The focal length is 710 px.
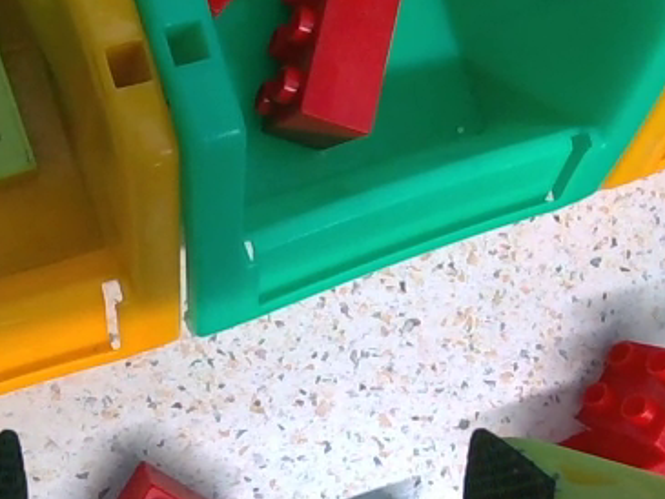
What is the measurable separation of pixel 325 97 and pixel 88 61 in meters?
0.069

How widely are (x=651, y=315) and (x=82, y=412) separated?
191mm

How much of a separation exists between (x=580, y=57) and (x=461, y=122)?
0.154 feet

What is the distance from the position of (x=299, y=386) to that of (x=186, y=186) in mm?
102

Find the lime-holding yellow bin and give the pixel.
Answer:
(46,50)

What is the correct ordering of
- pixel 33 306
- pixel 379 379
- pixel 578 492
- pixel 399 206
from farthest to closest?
pixel 379 379 → pixel 399 206 → pixel 33 306 → pixel 578 492

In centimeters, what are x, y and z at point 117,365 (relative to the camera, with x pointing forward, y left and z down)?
(18.9, 5.9, 3.2)

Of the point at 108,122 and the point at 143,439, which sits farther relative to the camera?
the point at 143,439

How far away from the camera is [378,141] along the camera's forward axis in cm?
21.4

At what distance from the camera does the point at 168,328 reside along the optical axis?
0.158 m

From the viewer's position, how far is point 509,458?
8.6 cm

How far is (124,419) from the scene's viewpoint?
190mm

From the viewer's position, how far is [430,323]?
0.226m

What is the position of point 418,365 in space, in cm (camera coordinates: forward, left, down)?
(22.5, -2.5, 3.5)

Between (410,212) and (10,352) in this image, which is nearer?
(10,352)

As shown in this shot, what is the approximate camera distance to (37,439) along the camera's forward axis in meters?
0.182

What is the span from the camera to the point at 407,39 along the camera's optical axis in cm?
21.7

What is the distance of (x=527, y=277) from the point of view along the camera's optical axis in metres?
0.239
